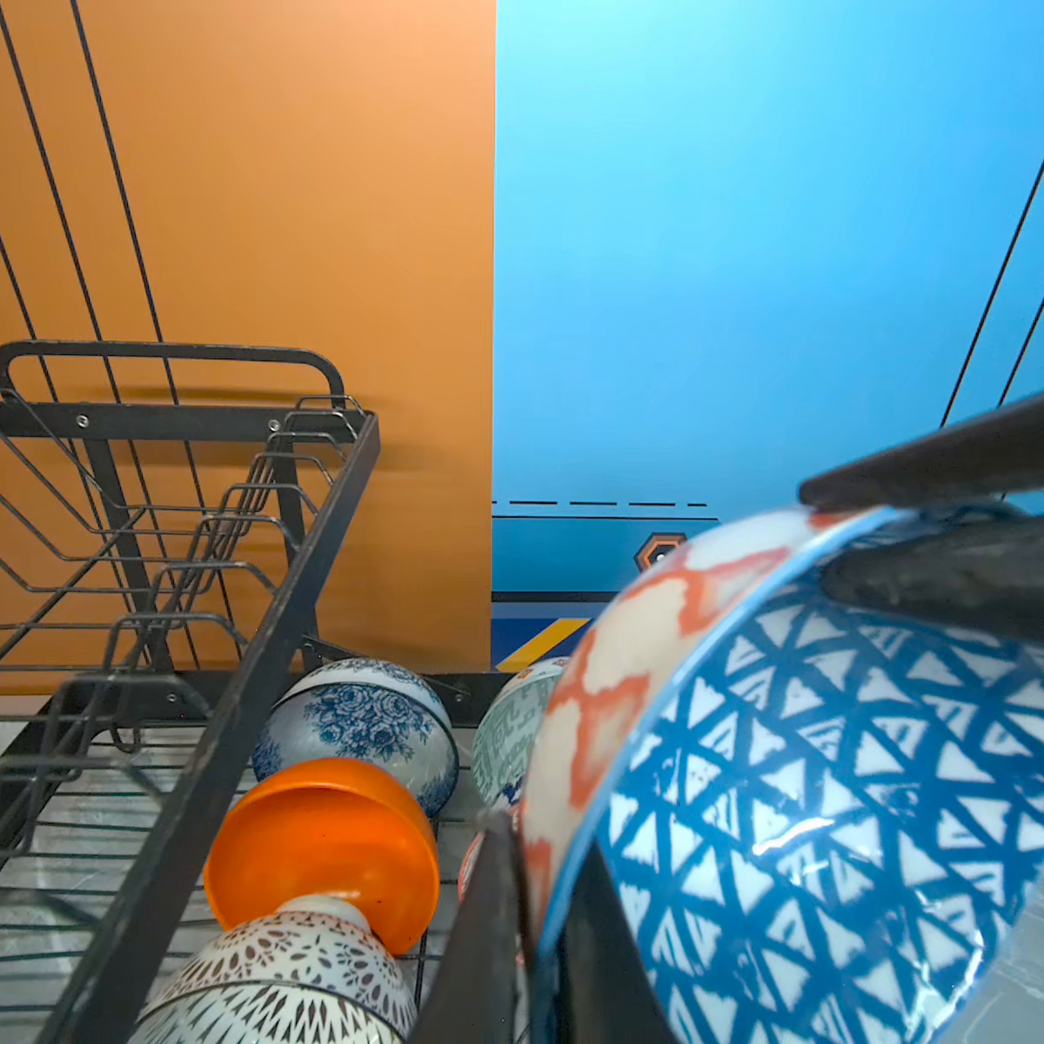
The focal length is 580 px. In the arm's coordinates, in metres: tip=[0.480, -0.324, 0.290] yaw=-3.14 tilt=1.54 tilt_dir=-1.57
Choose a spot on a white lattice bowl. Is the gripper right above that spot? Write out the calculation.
White lattice bowl: at (286, 985)
Going straight down, the gripper lands at: (535, 850)
Error right in the image ≈ -0.075 m
Error up in the image ≈ 0.050 m (measured in the arm's xy plane; from this camera angle, the point appears below the landing spot)
Image right, in the arm's axes = (cos(yaw), sin(yaw)) = (cos(-3.14), sin(-3.14)) = (-1.000, -0.002)
Image up, in the arm's axes = (-sin(yaw), cos(yaw)) = (0.002, -1.000)
Move = error right · image right + error up · image up = -0.075 · (-1.000, -0.002) + 0.050 · (0.002, -1.000) = (0.075, -0.050) m
Goal = tip + move = (0.480, -0.324) + (0.075, -0.050) = (0.555, -0.374) m
Distance to move = √(0.075² + (-0.050)²) = 0.090 m
Lined up (within 0.02 m)? 0.090 ≥ 0.02, so no
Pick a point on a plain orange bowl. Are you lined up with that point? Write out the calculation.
Plain orange bowl: at (323, 852)
Going straight down, the gripper lands at: (535, 850)
Error right in the image ≈ -0.088 m
Error up in the image ≈ 0.122 m
Image right, in the arm's axes = (cos(yaw), sin(yaw)) = (cos(-3.14), sin(-3.14)) = (-1.000, -0.002)
Image up, in the arm's axes = (-sin(yaw), cos(yaw)) = (0.002, -1.000)
Move = error right · image right + error up · image up = -0.088 · (-1.000, -0.002) + 0.122 · (0.002, -1.000) = (0.088, -0.122) m
Goal = tip + move = (0.480, -0.324) + (0.088, -0.122) = (0.568, -0.446) m
Distance to move = √(0.088² + (-0.122)²) = 0.150 m
Lined up (within 0.02 m)? 0.150 ≥ 0.02, so no
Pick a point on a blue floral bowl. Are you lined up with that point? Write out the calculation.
Blue floral bowl: at (359, 722)
Going straight down, the gripper lands at: (535, 850)
Error right in the image ≈ -0.084 m
Error up in the image ≈ 0.181 m
Image right, in the arm's axes = (cos(yaw), sin(yaw)) = (cos(-3.14), sin(-3.14)) = (-1.000, -0.002)
Image up, in the arm's axes = (-sin(yaw), cos(yaw)) = (0.002, -1.000)
Move = error right · image right + error up · image up = -0.084 · (-1.000, -0.002) + 0.181 · (0.002, -1.000) = (0.084, -0.181) m
Goal = tip + move = (0.480, -0.324) + (0.084, -0.181) = (0.564, -0.505) m
Distance to move = √(0.084² + (-0.181)²) = 0.200 m
Lined up (within 0.02 m)? 0.200 ≥ 0.02, so no
